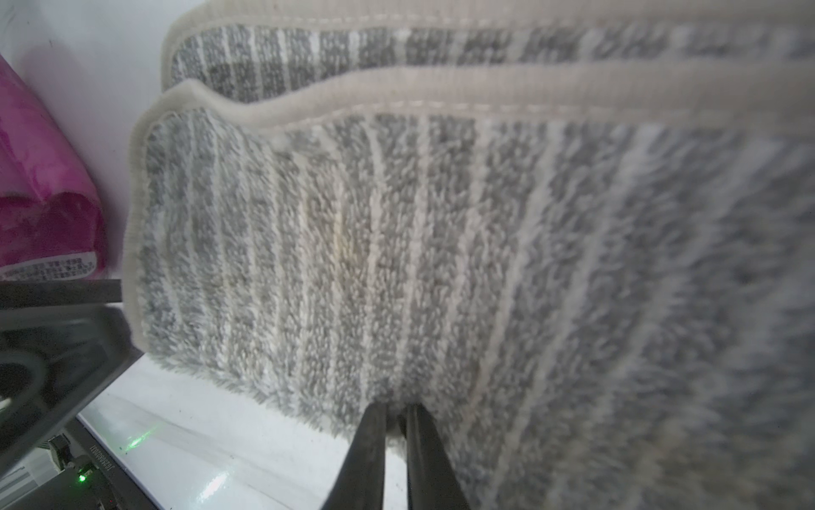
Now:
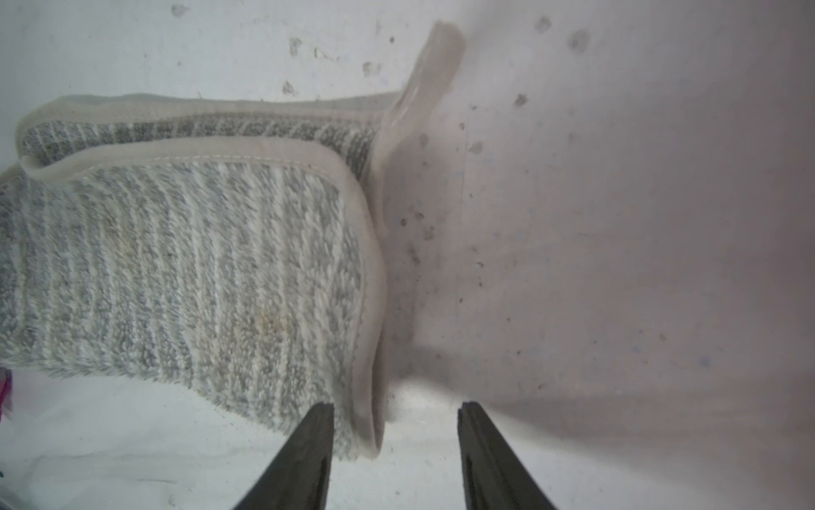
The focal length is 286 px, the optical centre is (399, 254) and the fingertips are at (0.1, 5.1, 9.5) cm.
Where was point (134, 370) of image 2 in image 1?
[326, 424]
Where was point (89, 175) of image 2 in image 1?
[327, 124]
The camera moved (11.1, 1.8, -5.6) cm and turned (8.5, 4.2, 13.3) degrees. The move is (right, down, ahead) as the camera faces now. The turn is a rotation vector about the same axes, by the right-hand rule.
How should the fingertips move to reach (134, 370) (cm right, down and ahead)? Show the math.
Same point in image 1: (326, 424)
Lens distortion: small
With the camera's turn undone = (326, 424) rotated by (-8.5, -4.2, -13.3) degrees = (346, 508)
Parallax in x = 346 − 134 = 212 px
Pixels from centre = 346 − 399 = -53 px
Depth = (focal length × move right − pixels from centre × move ahead) ÷ parallax = (286 × 11.1 − (-53) × (-5.6)) ÷ 212 = (3174.6 − 296.8) ÷ 212 = 2877.8 ÷ 212 = 13.6 cm
Right of the camera ≈ -12.7 cm
Down from the camera ≈ 5.1 cm
Offset = (right, down, depth) − fingertips = (-12.7, 5.1, 13.6) − (0.1, 5.1, 9.5) = (-12.8, 0.0, 4.1) cm
Would the fingertips close on that exact spot? no
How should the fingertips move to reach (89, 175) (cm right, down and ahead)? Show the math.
Same point in image 1: (327, 124)
Lens distortion: small
With the camera's turn undone = (327, 124) rotated by (-8.5, -4.2, -13.3) degrees = (286, 191)
Parallax in x = 286 − 89 = 197 px
Pixels from centre = 286 − 399 = -113 px
Depth = (focal length × move right − pixels from centre × move ahead) ÷ parallax = (286 × 11.1 − (-113) × (-5.6)) ÷ 197 = (3174.6 − 632.8) ÷ 197 = 2541.8 ÷ 197 = 12.9 cm
Right of the camera ≈ -14.1 cm
Down from the camera ≈ -3.3 cm
Offset = (right, down, depth) − fingertips = (-14.1, -3.3, 12.9) − (0.1, 5.1, 9.5) = (-14.2, -8.4, 3.4) cm
Would the fingertips close on that exact spot? no
